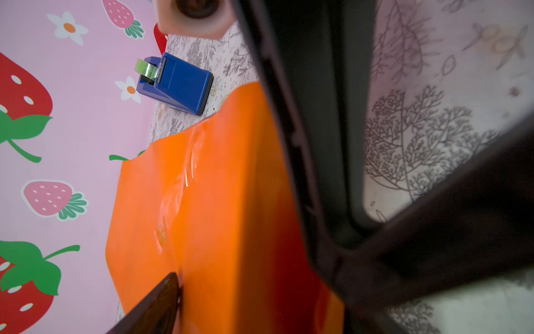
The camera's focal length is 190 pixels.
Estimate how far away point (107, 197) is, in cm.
44.1
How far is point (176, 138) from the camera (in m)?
0.125
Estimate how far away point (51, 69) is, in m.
0.393
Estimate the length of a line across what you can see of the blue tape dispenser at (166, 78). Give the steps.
Real span ≈ 12.6 cm
Opposite edges: (136, 65), (208, 96)
Span in the image = √((208 - 136)² + (96 - 65)²) = 78 px
